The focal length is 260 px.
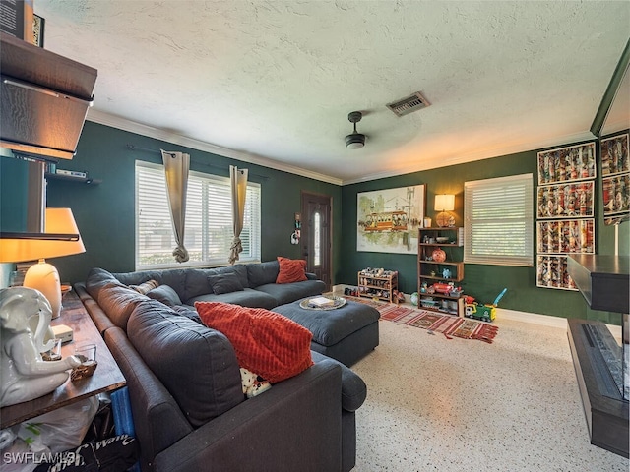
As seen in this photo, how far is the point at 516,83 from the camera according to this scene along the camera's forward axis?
222 centimetres

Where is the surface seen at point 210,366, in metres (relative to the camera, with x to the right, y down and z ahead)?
(-0.37, 0.46, 0.92)

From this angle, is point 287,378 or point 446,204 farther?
point 446,204

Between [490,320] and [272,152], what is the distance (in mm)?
4151

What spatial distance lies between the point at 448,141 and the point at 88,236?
4612 mm

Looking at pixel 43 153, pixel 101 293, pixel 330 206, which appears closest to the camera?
pixel 43 153

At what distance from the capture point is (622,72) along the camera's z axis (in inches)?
77.0

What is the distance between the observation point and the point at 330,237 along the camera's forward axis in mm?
5785

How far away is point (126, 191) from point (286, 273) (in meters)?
2.42

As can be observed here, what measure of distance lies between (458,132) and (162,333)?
12.2 feet

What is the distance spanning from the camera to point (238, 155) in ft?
13.7

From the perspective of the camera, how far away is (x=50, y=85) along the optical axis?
759 millimetres

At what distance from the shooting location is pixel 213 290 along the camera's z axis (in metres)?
3.40

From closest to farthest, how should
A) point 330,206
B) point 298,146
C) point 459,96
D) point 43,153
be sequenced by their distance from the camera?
point 43,153
point 459,96
point 298,146
point 330,206

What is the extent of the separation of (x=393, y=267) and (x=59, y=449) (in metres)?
4.99

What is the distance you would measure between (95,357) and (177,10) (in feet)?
6.18

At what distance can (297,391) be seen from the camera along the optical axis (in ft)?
3.58

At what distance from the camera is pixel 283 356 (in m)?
1.15

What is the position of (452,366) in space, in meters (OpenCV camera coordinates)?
(1.33, 1.26, 2.49)

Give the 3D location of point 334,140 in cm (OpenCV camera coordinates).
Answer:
(26, -132, 355)

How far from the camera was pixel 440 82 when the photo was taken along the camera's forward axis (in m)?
2.21

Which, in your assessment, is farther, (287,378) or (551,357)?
(551,357)

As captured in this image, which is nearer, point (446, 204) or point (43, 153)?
point (43, 153)
